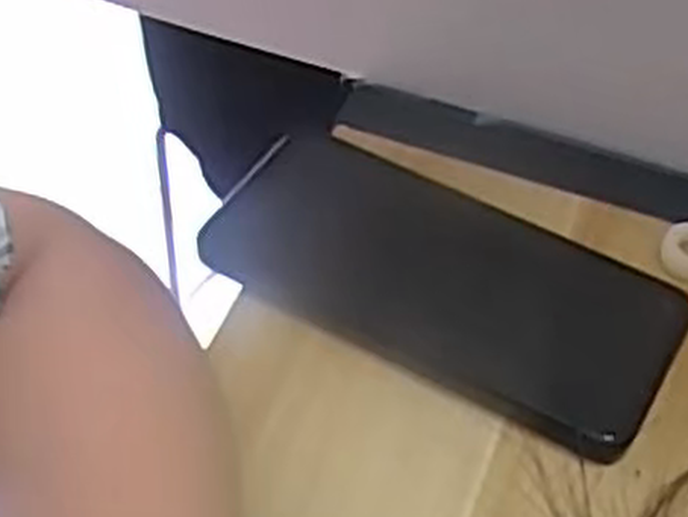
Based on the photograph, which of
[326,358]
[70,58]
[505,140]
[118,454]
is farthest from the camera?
[70,58]

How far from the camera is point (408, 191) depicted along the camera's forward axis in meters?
0.43

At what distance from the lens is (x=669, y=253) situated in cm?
41.5

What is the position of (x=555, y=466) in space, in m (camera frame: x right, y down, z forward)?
(0.066, 0.064, 0.358)

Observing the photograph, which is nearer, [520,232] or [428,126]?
[520,232]

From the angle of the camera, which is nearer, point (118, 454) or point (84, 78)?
point (118, 454)

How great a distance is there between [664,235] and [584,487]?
0.11m

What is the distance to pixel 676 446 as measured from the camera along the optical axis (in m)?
0.36

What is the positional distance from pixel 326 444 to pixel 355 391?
23 mm

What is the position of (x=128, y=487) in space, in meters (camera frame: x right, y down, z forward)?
(-0.063, 0.066, 0.336)

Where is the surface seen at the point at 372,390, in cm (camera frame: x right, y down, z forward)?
(0.9, 4.3, 37.5)

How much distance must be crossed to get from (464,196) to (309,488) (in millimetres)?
136

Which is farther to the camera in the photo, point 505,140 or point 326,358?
point 505,140

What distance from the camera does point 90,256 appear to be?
361 mm

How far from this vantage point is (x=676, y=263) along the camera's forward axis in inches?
16.22

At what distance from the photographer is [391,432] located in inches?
14.30

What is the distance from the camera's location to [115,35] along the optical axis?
178.1cm

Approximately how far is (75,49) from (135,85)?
110 millimetres

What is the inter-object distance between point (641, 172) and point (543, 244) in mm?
61

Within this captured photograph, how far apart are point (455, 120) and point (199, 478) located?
196 mm

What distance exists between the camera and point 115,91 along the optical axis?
1.86 meters

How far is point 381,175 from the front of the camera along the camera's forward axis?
0.43 meters

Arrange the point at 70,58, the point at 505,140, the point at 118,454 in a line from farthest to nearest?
1. the point at 70,58
2. the point at 505,140
3. the point at 118,454
